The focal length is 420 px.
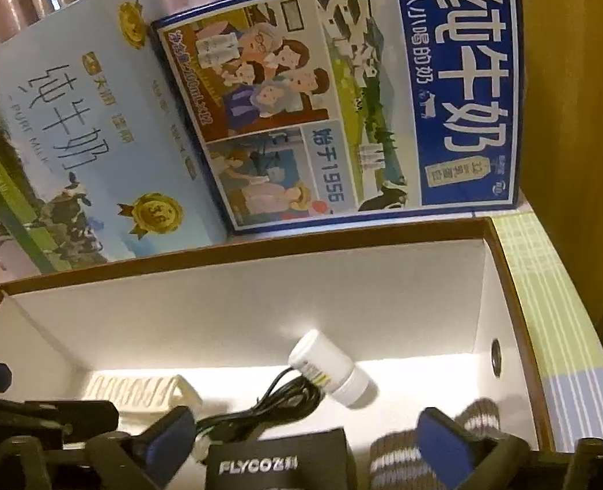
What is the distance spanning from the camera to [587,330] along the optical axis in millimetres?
264

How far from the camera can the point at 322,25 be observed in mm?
294

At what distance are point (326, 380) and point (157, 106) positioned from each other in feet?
0.779

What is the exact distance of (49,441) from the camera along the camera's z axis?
0.116 meters

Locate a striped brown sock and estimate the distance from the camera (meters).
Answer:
[391, 477], 0.200 meters

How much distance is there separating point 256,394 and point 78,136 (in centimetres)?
24.9

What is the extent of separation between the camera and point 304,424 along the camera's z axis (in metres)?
0.264

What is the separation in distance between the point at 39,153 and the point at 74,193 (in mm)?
52

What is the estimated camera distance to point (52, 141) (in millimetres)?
311

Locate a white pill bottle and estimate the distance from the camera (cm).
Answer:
(333,366), 25.2 cm

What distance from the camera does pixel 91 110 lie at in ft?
0.981

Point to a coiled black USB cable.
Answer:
(261, 410)

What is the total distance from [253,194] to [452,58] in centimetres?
21.5

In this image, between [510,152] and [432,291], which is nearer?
[432,291]

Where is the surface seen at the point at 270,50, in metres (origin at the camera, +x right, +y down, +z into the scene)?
(-0.024, -0.152, 0.311)

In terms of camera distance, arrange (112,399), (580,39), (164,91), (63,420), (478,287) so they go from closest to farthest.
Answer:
(63,420) → (478,287) → (112,399) → (164,91) → (580,39)

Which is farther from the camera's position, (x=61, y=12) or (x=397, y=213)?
(x=397, y=213)

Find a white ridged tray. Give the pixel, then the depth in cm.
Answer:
(133,390), 26.0 cm

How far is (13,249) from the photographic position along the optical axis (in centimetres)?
38.5

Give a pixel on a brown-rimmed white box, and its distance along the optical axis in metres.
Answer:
(249, 308), 0.260 metres

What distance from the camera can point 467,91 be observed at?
1.025ft

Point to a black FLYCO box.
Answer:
(275, 478)

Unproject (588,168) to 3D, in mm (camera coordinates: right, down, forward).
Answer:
(363, -111, 459)
